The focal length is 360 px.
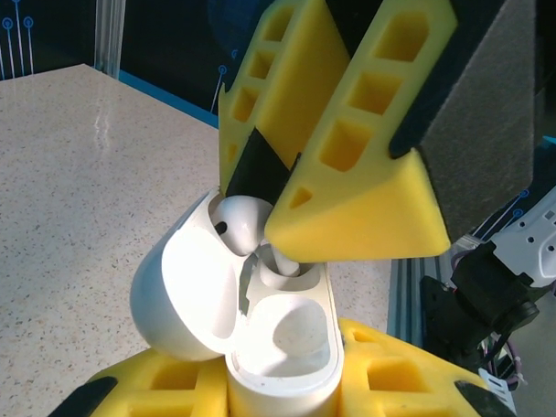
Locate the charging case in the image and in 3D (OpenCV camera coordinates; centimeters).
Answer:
(293, 353), at (0.3, 2.8, 6.8)

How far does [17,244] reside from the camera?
0.366 meters

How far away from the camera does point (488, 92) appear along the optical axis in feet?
0.208

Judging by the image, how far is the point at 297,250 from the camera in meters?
0.085

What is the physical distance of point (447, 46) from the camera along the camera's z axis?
6.0cm

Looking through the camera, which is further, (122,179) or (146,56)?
(146,56)

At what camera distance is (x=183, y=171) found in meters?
0.564

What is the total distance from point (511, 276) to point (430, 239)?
37.4cm

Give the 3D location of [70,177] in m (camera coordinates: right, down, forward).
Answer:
(-0.273, -0.040, 0.467)

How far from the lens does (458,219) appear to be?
0.079 m

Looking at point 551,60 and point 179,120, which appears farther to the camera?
point 179,120

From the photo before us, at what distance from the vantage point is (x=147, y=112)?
66.8cm

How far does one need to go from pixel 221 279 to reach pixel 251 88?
0.181ft

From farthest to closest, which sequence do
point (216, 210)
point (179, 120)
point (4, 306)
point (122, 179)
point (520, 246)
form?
point (179, 120)
point (122, 179)
point (520, 246)
point (4, 306)
point (216, 210)

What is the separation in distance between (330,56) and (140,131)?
0.576 m

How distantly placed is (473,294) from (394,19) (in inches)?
16.26

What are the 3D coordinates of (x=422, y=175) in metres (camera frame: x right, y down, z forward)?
(0.026, -0.006, 0.064)

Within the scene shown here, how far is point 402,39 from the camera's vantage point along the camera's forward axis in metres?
0.074
